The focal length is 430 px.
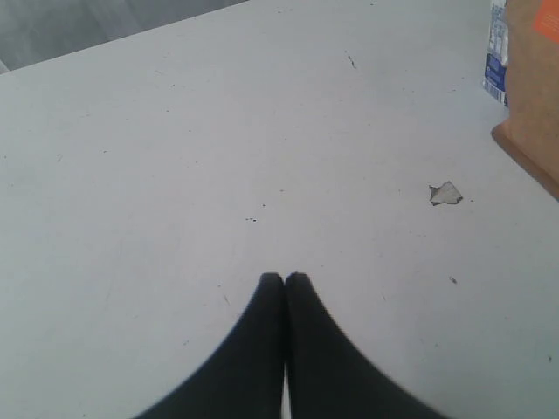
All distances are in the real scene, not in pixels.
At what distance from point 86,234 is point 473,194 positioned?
0.289 m

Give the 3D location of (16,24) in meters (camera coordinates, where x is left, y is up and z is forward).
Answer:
(0.360, 0.228, 0.597)

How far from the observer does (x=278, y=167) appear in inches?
13.86

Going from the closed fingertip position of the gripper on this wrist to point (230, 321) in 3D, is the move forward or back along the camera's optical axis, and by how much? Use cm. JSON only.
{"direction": "forward", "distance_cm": 13.8}

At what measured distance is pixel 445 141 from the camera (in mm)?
330

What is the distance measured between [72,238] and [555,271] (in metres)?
0.332

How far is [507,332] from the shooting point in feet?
0.717

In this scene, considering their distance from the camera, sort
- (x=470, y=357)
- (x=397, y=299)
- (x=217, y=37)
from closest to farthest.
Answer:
1. (x=470, y=357)
2. (x=397, y=299)
3. (x=217, y=37)

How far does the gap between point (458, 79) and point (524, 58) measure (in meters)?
0.127

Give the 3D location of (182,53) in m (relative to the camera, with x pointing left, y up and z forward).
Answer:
(0.122, 0.176, 0.555)

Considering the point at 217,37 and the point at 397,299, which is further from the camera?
the point at 217,37

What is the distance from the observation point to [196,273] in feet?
0.953

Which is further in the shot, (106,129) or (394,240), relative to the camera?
(106,129)

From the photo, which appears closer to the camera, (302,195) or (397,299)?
(397,299)

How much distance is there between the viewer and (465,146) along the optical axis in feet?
1.057

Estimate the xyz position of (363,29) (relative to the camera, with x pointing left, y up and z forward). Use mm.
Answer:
(-97, 183, 492)

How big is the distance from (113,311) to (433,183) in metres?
0.233

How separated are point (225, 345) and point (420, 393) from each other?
163 mm

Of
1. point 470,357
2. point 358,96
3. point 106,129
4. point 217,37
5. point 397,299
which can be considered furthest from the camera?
point 217,37

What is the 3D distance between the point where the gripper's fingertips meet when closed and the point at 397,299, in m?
0.144

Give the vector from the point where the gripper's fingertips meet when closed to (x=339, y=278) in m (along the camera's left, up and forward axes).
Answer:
(-0.036, -0.022, 0.143)

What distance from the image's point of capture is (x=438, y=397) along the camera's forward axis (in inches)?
8.04

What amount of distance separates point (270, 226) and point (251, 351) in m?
0.228

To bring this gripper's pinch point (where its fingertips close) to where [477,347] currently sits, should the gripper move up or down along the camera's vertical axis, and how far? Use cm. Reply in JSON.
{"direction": "down", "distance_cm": 4.7}

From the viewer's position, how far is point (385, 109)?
376 millimetres

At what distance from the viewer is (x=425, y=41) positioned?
44.3 cm

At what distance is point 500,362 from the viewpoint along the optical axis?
0.687 feet
